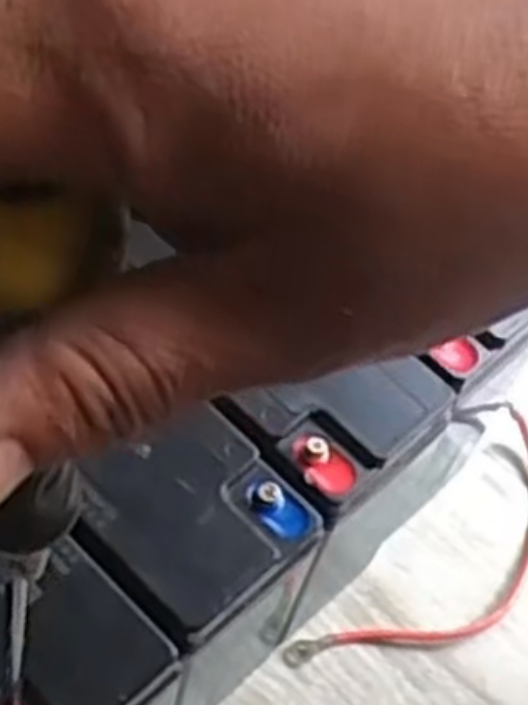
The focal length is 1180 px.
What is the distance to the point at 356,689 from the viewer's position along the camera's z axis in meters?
0.60

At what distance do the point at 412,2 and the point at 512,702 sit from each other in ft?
1.67

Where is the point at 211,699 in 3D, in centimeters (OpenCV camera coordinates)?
(-2.6, 17.7, 59.0)

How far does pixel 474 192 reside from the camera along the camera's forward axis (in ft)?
0.55

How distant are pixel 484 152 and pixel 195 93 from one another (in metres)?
0.04

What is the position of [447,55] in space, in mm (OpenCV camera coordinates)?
(24, -38, 163)

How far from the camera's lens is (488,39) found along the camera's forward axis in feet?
0.54

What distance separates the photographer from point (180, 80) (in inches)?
6.15

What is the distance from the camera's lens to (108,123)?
158 millimetres

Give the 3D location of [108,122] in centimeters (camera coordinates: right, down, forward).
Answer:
(-2.0, -3.0, 15.8)

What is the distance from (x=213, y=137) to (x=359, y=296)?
32 millimetres

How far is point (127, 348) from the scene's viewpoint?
0.17 metres

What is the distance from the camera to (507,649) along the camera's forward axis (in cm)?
61.8

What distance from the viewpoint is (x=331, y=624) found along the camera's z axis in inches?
24.06

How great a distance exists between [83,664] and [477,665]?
0.28m

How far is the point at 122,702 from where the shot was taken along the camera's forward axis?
0.40 metres
